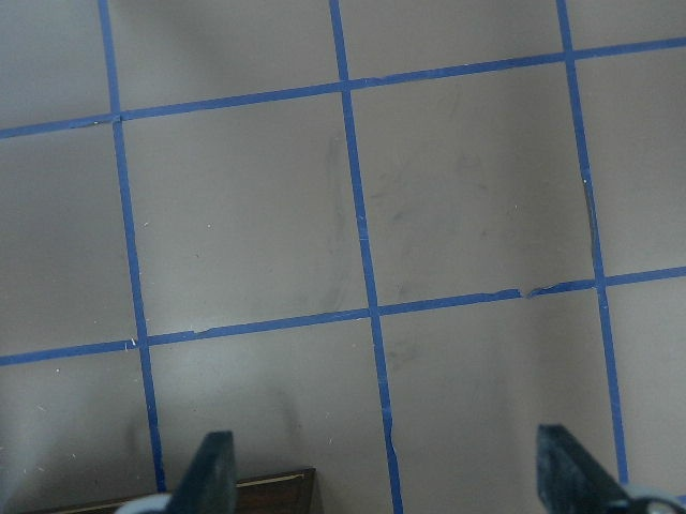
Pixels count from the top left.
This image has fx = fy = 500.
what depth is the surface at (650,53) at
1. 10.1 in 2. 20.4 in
2.
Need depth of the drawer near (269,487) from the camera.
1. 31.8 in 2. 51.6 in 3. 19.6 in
3.
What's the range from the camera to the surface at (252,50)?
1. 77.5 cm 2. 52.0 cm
2.
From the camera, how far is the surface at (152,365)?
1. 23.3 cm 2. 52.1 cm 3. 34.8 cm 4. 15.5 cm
2.
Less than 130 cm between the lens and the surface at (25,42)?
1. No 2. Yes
2.
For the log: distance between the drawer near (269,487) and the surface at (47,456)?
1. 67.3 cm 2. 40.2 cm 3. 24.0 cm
3.
